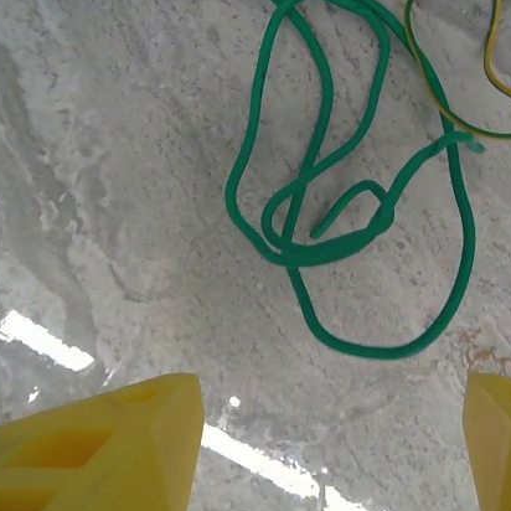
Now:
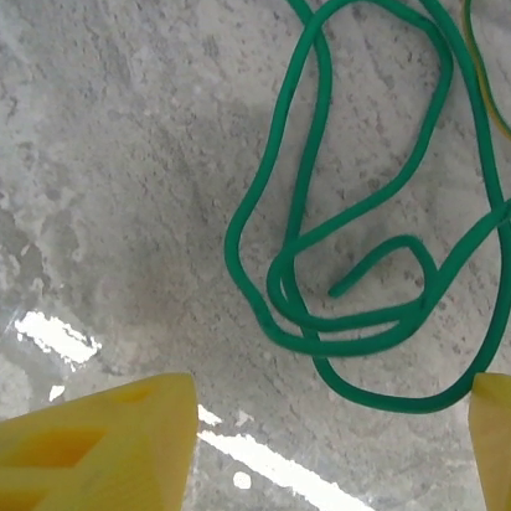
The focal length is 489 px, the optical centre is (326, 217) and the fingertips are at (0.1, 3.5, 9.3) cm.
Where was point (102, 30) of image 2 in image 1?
[126, 19]
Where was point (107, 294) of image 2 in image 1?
[129, 234]
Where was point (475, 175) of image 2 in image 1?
[426, 139]
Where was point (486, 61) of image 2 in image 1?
[431, 46]
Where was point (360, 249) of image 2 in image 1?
[333, 197]
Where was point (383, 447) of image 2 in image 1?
[354, 365]
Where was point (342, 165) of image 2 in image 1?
[319, 130]
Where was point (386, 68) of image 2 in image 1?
[353, 52]
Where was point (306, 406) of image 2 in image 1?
[292, 330]
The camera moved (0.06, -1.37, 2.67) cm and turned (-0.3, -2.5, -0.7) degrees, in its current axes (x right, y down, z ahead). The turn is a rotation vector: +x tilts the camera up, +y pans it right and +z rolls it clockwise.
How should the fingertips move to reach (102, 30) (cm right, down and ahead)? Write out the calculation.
Same point in image 1: (126, 19)
Lens distortion: small
With the camera's turn undone = (126, 19) rotated by (0.3, 2.5, 0.7) degrees = (152, 17)
Disparity in x = 152 − 102 = 50 px
Pixels from centre = 152 − 326 = -174 px
Depth = (focal length × move right − pixels from centre × move ahead) / disparity = (489 × 0.06 − (-174) × 2.67) / 50 = (29.34 − (-464.58)) / 50 = 493.92 / 50 = 9.9 cm
Right of the camera = (x − centre x) × depth / focal length = (102 − 326) × 9.9 / 489 = -4.5 cm
Down from the camera = (y − centre y) × depth / focal length = (30 − 217) × 9.9 / 489 = -3.8 cm
From the fingertips = (right, down, depth) − fingertips = (-4.5, -3.8, 9.9) − (0.1, 3.5, 9.3) = (-4.6, -7.3, 0.6) cm
Between the fingers? no
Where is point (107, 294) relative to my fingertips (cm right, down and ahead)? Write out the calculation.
Same point in image 1: (129, 234)
Lens distortion: small
With the camera's turn undone = (129, 234) rotated by (0.3, 2.5, 0.7) degrees = (153, 229)
Disparity in y = 229 − 294 = -65 px
Pixels from centre = 229 − 217 = 12 px
Depth = (focal length × move down − pixels from centre × move ahead) / disparity = (489 × (-1.37) − 12 × 2.67) / (-65) = (-669.93 − 32.04) / (-65) = -701.97 / (-65) = 10.8 cm
Right of the camera = (x − centre x) × depth / focal length = (107 − 326) × 10.8 / 489 = -4.8 cm
Down from the camera = (y − centre y) × depth / focal length = (294 − 217) × 10.8 / 489 = 1.7 cm
From the fingertips = (right, down, depth) − fingertips = (-4.8, 1.7, 10.8) − (0.1, 3.5, 9.3) = (-4.9, -1.8, 1.5) cm
Between the fingers? no
